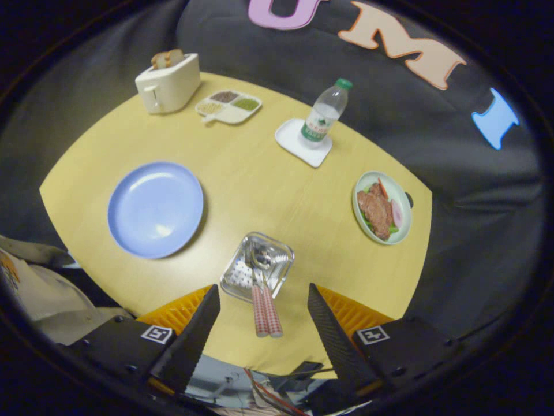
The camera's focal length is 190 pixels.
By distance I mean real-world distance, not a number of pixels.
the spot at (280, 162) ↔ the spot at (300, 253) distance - 0.23 metres
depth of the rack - Not in view
